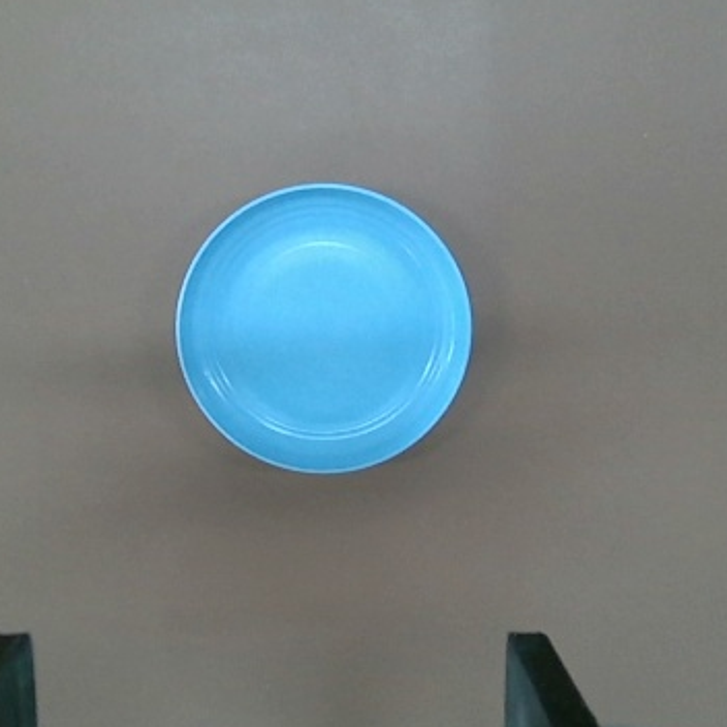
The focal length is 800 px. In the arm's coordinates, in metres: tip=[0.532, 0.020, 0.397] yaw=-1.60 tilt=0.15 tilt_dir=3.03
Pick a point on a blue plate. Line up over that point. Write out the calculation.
Blue plate: pixel (321, 329)
Going straight down, the gripper lands at: (313, 299)
Gap right in the image ≈ 0.005 m
Gap up in the image ≈ -0.021 m
Image right, in the arm's axes = (cos(yaw), sin(yaw)) = (cos(-1.60), sin(-1.60)) = (-0.029, -1.000)
Image up, in the arm's axes = (-sin(yaw), cos(yaw)) = (1.000, -0.029)
Move = gap right × image right + gap up × image up = 0.005 × (-0.029, -1.000) + (-0.021) × (1.000, -0.029) = (-0.021, -0.004) m
Goal = tip + move = (0.532, 0.020) + (-0.021, -0.004) = (0.511, 0.016) m
Length of the move = √((-0.021)² + (-0.004)²) = 0.021 m
Lined up already (within 0.02 m)? 0.021 ≥ 0.02, so no
